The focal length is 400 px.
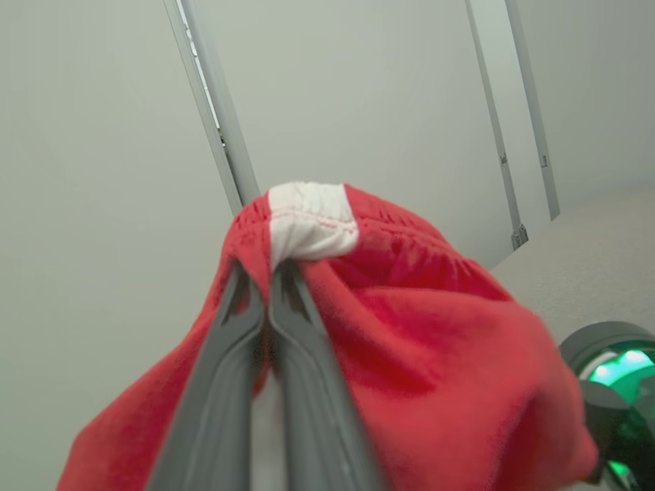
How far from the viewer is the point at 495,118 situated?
144.5cm

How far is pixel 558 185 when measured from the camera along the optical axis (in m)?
1.403

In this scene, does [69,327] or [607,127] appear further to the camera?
[607,127]

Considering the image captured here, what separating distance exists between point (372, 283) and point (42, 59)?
66.3 centimetres

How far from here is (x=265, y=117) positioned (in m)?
0.788

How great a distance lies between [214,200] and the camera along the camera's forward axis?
0.712m

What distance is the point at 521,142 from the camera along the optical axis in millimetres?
1423

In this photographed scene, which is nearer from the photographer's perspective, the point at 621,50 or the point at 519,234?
the point at 621,50

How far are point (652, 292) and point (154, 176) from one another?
746 mm

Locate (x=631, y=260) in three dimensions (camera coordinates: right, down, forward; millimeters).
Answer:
(481, 23, 678)

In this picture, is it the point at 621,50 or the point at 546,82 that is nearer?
the point at 621,50

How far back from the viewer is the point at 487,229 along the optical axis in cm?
141.1

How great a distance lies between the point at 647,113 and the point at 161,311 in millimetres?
1269

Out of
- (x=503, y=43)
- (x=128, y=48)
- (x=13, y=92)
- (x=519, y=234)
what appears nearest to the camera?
(x=13, y=92)

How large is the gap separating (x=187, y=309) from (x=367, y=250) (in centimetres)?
64.3

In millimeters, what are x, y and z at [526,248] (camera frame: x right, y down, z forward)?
(414, 6, 877)

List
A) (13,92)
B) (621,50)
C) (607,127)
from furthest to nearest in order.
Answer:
(607,127)
(621,50)
(13,92)

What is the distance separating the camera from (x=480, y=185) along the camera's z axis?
1384 mm

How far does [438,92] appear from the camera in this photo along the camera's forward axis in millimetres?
1218

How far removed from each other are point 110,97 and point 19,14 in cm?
16.2

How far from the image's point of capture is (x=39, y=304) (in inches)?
20.20

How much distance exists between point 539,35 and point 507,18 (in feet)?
0.435

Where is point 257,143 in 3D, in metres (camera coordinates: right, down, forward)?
(-0.139, -0.204, 0.772)
